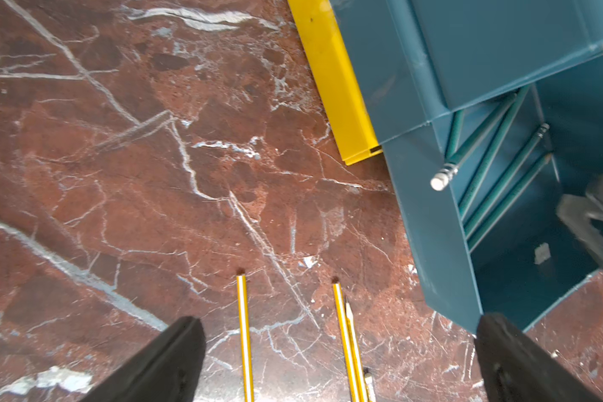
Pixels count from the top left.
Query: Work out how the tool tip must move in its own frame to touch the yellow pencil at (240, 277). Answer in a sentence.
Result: The TCP reaches the yellow pencil at (240, 277) after a tool-frame translation of 8.2 centimetres left, 9.5 centimetres down and 11.2 centimetres forward.
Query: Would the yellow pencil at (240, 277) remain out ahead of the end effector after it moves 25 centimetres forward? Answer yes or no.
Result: no
